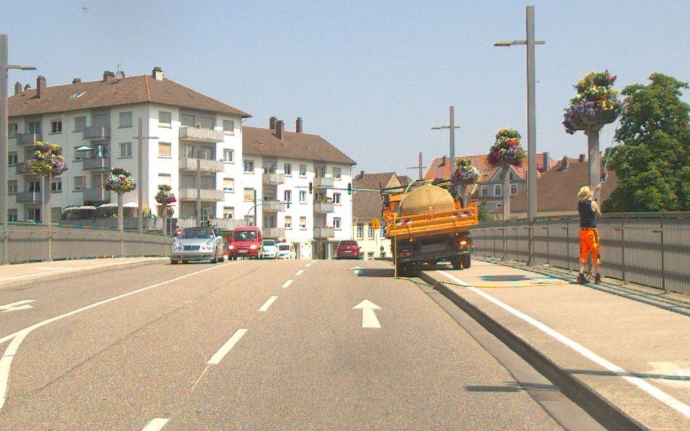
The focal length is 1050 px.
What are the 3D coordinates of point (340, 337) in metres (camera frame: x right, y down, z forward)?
(-0.06, 1.46, 13.29)

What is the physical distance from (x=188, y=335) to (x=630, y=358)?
5.59 metres

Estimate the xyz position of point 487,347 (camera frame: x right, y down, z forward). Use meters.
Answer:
(1.68, 1.48, 12.58)

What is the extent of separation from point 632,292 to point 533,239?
11516 mm

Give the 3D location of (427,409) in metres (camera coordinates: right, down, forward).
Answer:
(0.66, 1.47, 8.47)

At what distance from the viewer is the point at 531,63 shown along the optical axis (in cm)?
2997

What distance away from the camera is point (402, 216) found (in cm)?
2855

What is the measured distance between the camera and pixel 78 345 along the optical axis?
12302mm

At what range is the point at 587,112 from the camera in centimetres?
2155

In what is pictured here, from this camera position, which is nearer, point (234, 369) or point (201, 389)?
point (201, 389)

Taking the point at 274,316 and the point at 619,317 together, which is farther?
the point at 274,316

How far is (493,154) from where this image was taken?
34171 mm

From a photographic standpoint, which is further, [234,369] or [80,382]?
[234,369]

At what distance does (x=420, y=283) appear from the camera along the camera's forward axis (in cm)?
2524

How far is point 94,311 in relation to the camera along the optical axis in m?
17.2

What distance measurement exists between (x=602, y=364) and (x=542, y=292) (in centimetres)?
919

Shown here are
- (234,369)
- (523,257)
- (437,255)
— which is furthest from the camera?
(523,257)

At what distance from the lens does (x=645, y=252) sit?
18.7m

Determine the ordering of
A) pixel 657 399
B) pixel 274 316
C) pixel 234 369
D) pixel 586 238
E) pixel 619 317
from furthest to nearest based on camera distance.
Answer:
pixel 586 238, pixel 274 316, pixel 619 317, pixel 234 369, pixel 657 399

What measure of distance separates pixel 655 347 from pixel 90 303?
1088 centimetres

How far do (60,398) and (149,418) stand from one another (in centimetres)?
124

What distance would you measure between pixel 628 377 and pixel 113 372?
4821 mm

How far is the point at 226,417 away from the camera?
798cm
